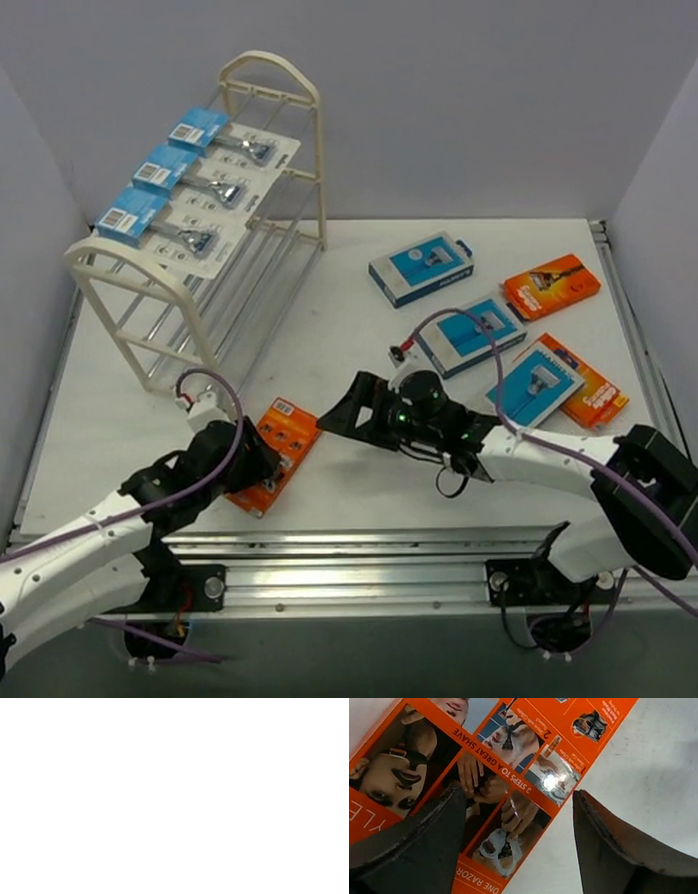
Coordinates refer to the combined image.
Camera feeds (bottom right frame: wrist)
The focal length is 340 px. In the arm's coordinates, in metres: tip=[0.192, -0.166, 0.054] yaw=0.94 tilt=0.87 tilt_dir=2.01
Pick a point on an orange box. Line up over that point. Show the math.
Orange box: pixel (491, 718)
Where the gripper would land: (505, 788)
Offset right in the image: about -0.007 m
Offset up in the image: about 0.033 m
Image right, in the arm's axes = (cos(yaw), sin(yaw)) = (cos(0.94), sin(0.94)) = (0.590, 0.808)
Image up, in the arm's axes = (-sin(yaw), cos(yaw)) = (-0.808, 0.590)
Move = offset right * image right + offset up * image up = -0.007 * (0.590, 0.808) + 0.033 * (-0.808, 0.590) = (-0.031, 0.014) m
New position = tip + move = (0.192, -0.166) + (-0.031, 0.014) = (0.161, -0.152) m
Length of the move = sqrt((-0.031)^2 + 0.014^2) = 0.034 m
Lined up before moving (within 0.02 m)? 0.034 >= 0.02, so no
